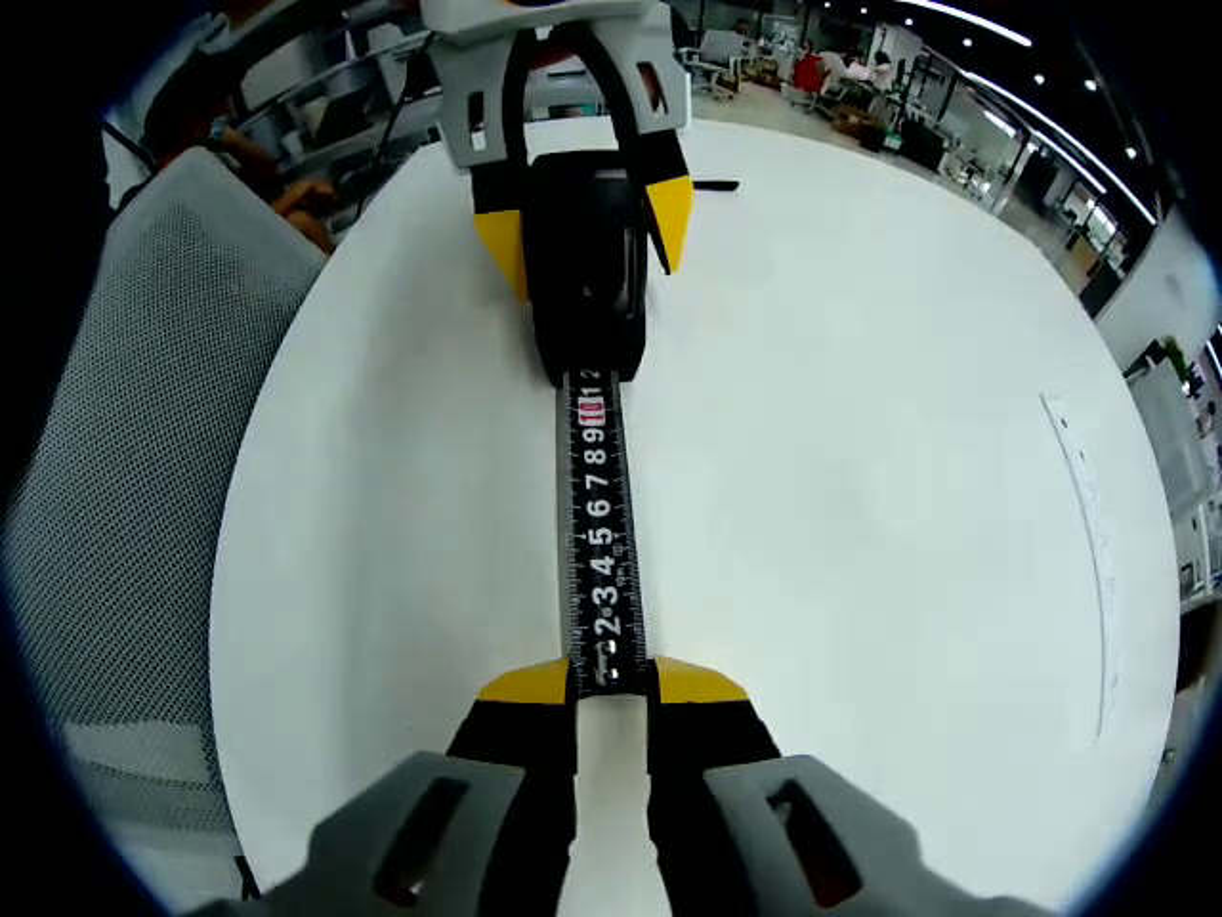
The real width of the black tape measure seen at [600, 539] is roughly 2.3 cm.
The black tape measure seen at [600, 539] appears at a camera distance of 13.2 cm.
